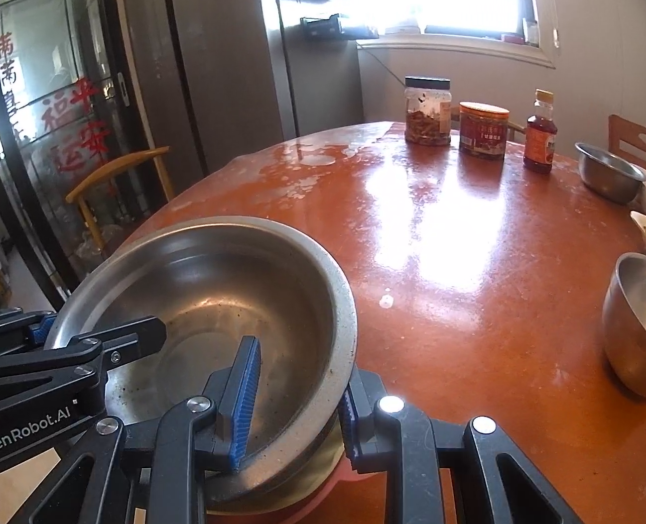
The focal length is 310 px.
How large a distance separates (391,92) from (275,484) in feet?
5.008

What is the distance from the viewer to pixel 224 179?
482mm

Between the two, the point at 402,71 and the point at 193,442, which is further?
the point at 402,71

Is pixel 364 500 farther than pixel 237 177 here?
No

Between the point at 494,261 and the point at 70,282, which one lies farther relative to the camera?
the point at 70,282

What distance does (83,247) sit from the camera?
119.4cm

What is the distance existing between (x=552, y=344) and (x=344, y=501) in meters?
0.179

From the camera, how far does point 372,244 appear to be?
295 millimetres

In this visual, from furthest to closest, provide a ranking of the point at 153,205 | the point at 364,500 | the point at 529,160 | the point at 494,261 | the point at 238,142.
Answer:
the point at 153,205 > the point at 238,142 > the point at 529,160 > the point at 494,261 > the point at 364,500

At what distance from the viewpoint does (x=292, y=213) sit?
0.360 m

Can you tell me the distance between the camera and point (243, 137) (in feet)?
3.410

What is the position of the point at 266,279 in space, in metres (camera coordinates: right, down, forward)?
(-0.030, 0.009, 0.159)

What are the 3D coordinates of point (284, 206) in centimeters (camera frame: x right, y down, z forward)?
(-4.7, -7.0, 37.8)

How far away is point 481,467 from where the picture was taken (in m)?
0.053

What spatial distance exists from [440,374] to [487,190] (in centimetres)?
31.3

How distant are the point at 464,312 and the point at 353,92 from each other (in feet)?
4.351

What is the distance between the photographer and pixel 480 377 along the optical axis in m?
0.168

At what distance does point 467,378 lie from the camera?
0.170 metres

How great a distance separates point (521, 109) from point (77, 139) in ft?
6.880

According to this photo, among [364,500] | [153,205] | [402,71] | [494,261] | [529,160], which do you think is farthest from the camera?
[153,205]

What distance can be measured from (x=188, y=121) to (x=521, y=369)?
1390 millimetres

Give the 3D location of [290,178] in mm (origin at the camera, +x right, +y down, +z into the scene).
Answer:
(-48, -126, 452)

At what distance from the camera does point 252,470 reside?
6.8 centimetres
